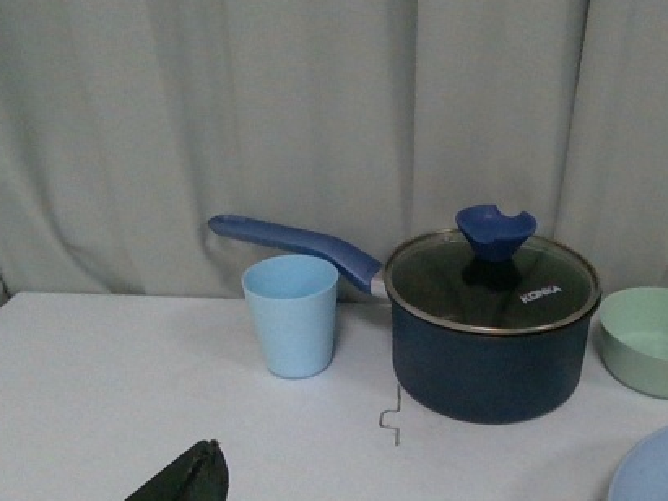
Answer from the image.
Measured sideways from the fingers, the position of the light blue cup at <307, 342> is 97 mm left.
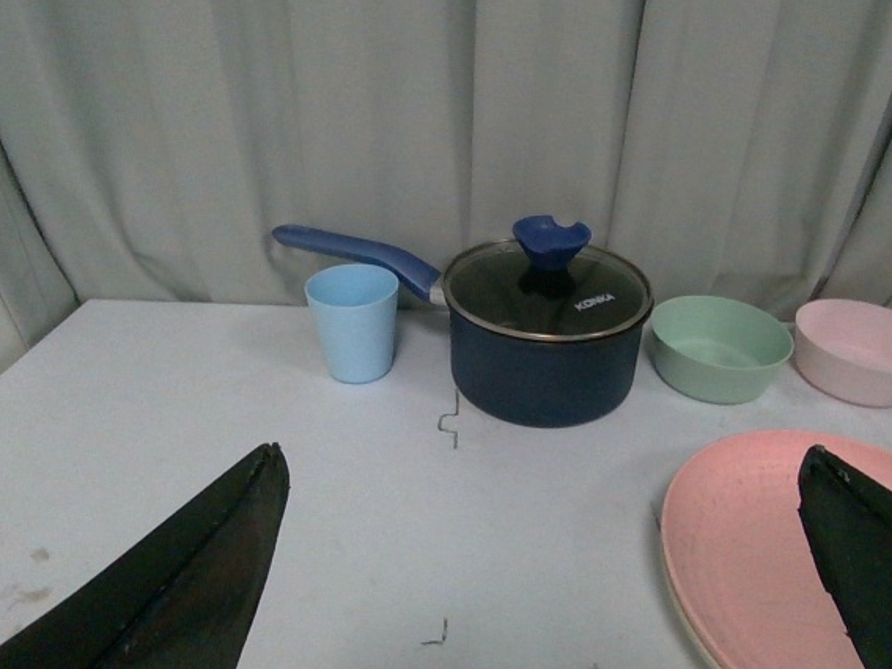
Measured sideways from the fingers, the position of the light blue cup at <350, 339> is 109 mm left.
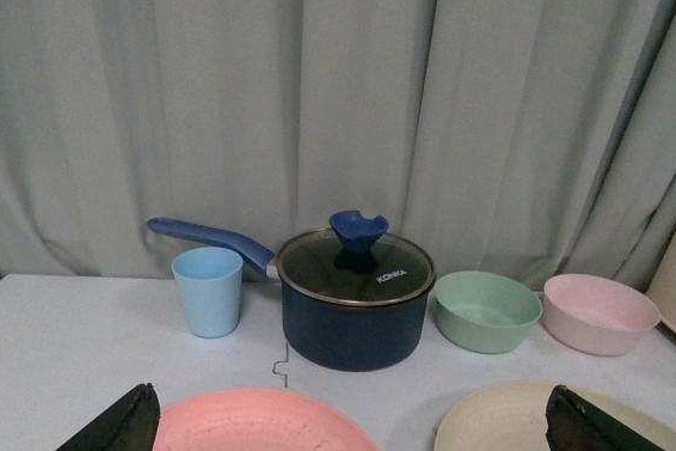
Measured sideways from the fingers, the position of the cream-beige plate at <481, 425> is 154 mm right.
